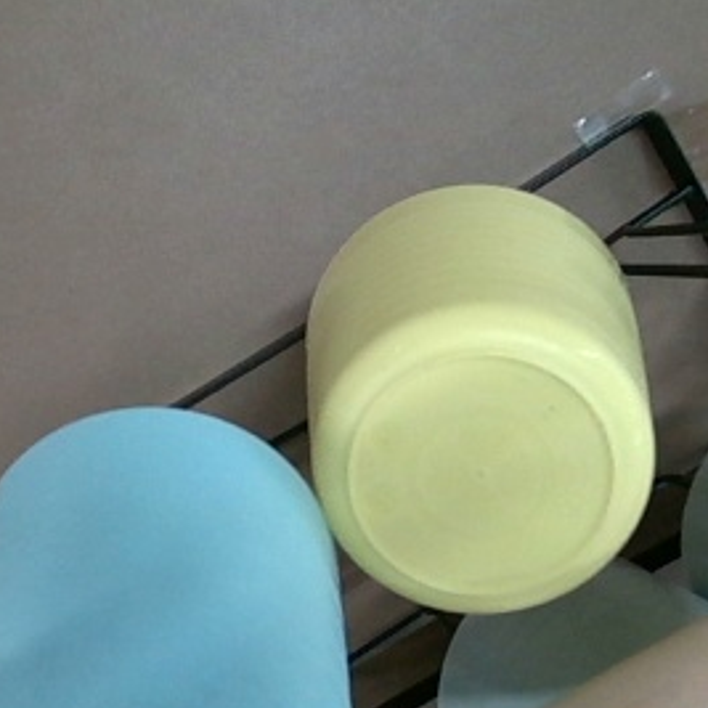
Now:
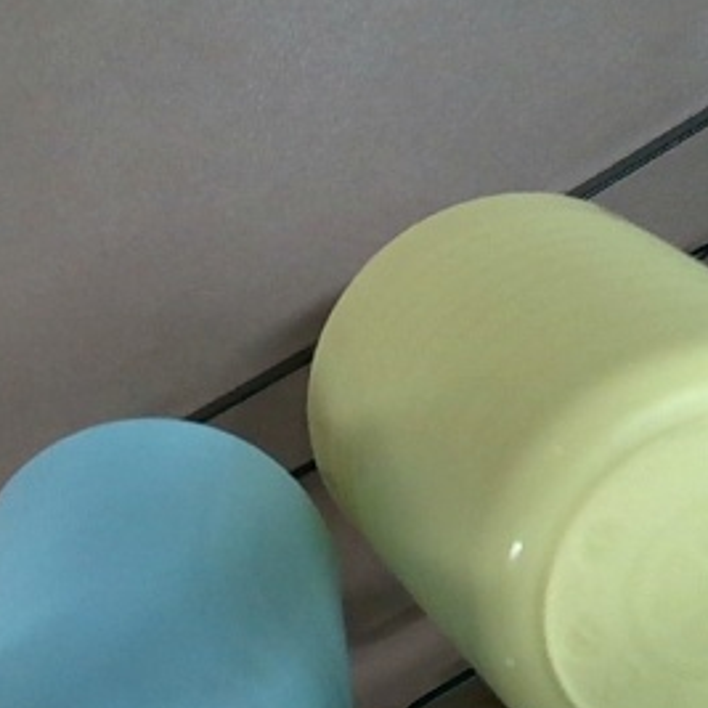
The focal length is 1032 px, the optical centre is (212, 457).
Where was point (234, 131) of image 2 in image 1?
[174, 188]
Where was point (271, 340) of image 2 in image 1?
[210, 359]
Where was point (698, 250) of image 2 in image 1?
hidden
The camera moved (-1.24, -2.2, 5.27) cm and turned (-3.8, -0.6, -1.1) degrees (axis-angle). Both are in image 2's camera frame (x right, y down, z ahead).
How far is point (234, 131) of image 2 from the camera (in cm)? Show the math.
Match in image 1: (174, 188)
Lens distortion: small
Corrected for the turn = (174, 188) rotated by (3.8, 0.6, 1.1) degrees = (190, 113)
Parallax in x = 190 - 234 = -44 px
Pixels from centre = 190 - 212 = -22 px
Depth = (focal length * move right - pixels from centre * move ahead) / parallax = (1032 * (-1.24) - (-22) * 5.27) / (-44) = (-1279.68 - (-115.94)) / (-44) = -1163.74 / (-44) = 26.4 cm
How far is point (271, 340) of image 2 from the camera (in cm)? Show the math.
Match in image 1: (210, 359)
Lens distortion: small
Corrected for the turn = (210, 359) rotated by (3.8, 0.6, 1.1) degrees = (223, 289)
Parallax in y = 289 - 340 = -51 px
Pixels from centre = 289 - 457 = -168 px
Depth = (focal length * move down - pixels from centre * move ahead) / parallax = (1032 * (-2.2) - (-168) * 5.27) / (-51) = (-2270.4 - (-885.36)) / (-51) = -1385.04 / (-51) = 27.2 cm
